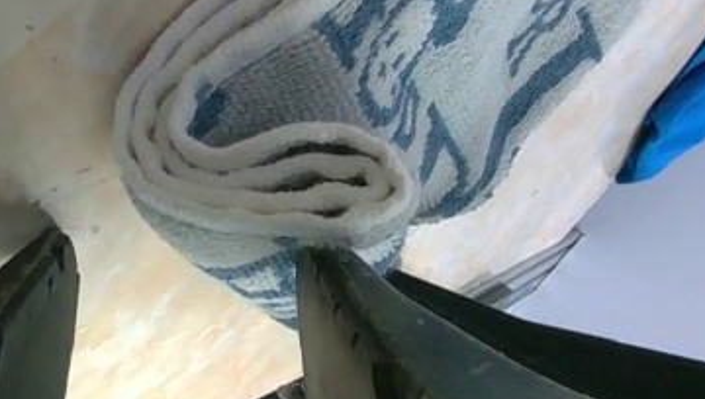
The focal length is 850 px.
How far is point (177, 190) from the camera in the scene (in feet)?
0.41

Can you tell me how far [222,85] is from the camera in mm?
126

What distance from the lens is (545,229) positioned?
643 mm

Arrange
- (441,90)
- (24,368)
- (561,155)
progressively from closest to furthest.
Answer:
(24,368)
(441,90)
(561,155)

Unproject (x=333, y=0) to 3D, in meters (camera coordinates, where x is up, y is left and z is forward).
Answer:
(0.030, 0.003, 0.128)

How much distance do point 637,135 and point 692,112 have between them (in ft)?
0.12

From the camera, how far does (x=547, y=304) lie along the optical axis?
0.89 metres

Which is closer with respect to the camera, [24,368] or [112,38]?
[24,368]

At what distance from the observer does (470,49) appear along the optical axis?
0.18 m

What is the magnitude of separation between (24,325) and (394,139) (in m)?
0.09

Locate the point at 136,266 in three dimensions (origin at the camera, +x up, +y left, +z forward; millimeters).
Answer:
(-14, 46, 175)

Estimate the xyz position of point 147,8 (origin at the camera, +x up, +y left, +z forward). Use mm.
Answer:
(28, 30, 119)

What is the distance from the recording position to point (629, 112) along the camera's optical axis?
54.9 centimetres

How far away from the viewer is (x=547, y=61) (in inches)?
8.86

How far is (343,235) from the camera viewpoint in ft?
0.43

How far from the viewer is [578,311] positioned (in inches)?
34.43

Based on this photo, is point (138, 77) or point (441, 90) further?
point (441, 90)

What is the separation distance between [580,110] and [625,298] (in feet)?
1.53

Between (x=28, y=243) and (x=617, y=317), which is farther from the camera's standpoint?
(x=617, y=317)

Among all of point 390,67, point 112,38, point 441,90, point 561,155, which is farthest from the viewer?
point 561,155

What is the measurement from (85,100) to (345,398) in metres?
0.06

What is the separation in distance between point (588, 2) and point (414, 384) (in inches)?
6.31

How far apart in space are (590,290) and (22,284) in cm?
80.7
